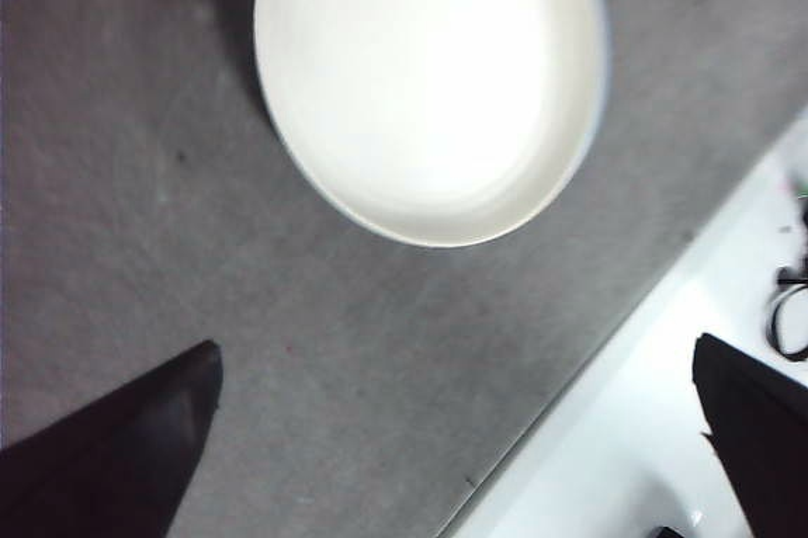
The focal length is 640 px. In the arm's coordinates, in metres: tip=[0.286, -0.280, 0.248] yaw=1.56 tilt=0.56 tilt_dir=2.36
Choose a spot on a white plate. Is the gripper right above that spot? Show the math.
White plate: at (429, 48)
Where the gripper would land: (287, 271)
Gap right in the picture ≈ 0.074 m
Gap up in the picture ≈ 0.122 m
Picture right, in the arm's axes = (cos(yaw), sin(yaw)) = (cos(1.56), sin(1.56)) = (0.011, 1.000)
Picture up, in the arm's axes = (-sin(yaw), cos(yaw)) = (-1.000, 0.011)
Move = gap right · picture right + gap up · picture up = 0.074 · (0.011, 1.000) + 0.122 · (-1.000, 0.011) = (-0.121, 0.075) m
Goal = tip + move = (0.286, -0.280) + (-0.121, 0.075) = (0.165, -0.205) m
Length of the move = √((-0.121)² + 0.075²) = 0.142 m
Lined up (within 0.02 m)? 0.142 ≥ 0.02, so no
